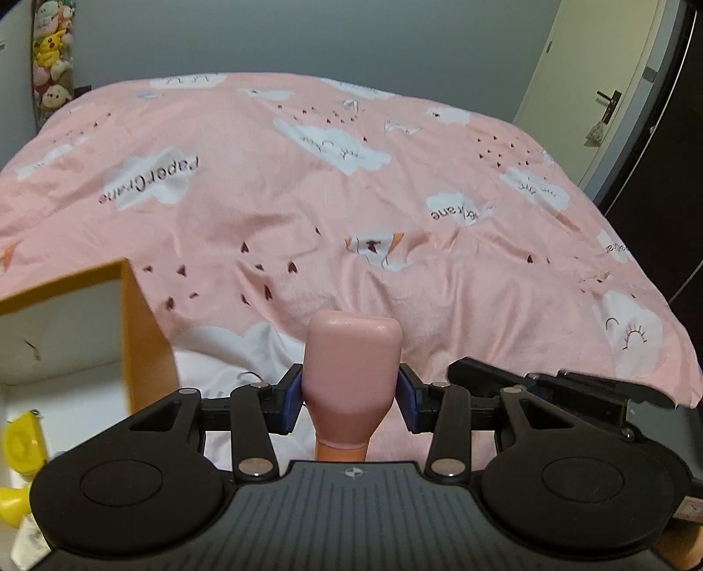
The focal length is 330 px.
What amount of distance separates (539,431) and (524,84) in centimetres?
264.6

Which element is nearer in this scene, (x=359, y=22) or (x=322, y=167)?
(x=322, y=167)

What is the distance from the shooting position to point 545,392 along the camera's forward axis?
0.170 metres

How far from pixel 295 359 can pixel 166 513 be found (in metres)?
0.244

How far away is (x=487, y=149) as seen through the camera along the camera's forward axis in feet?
2.601

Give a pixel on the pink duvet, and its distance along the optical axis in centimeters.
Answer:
[396,220], 46.3 centimeters

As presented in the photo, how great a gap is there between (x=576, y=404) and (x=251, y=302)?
27.0cm

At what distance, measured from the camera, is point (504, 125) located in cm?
87.1

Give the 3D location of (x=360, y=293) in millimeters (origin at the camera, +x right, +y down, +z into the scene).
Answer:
(7, 0, 309)

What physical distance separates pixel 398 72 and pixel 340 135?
1.474 metres

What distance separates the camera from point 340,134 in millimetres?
614

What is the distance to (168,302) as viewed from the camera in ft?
0.806

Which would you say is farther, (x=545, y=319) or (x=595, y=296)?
(x=595, y=296)

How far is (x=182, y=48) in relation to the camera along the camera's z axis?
118.6cm

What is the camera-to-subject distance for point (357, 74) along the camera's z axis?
1.608m

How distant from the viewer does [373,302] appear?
306 millimetres

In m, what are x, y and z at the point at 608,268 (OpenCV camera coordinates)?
(0.555, -0.053, 0.551)

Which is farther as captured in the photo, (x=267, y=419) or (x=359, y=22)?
(x=359, y=22)
